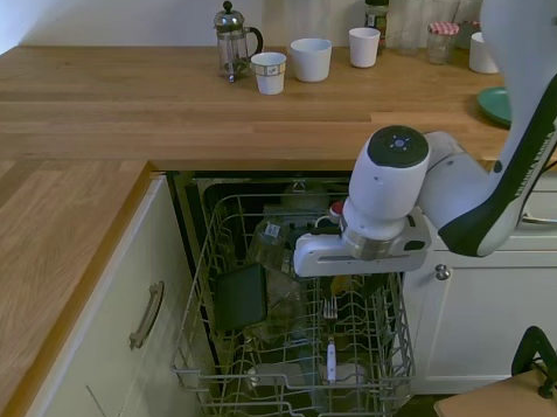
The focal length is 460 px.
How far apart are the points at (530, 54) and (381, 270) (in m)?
0.371
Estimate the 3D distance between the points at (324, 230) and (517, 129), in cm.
27.9
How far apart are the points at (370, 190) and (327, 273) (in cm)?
19.6
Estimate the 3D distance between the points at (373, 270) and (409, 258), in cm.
5.8
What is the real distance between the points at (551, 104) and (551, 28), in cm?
7.2
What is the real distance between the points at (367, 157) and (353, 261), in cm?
19.6
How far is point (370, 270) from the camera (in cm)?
70.6
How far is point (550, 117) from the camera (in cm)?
47.3
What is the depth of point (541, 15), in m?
0.443
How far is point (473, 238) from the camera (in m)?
0.553
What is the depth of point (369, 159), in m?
0.540
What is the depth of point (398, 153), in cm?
53.1
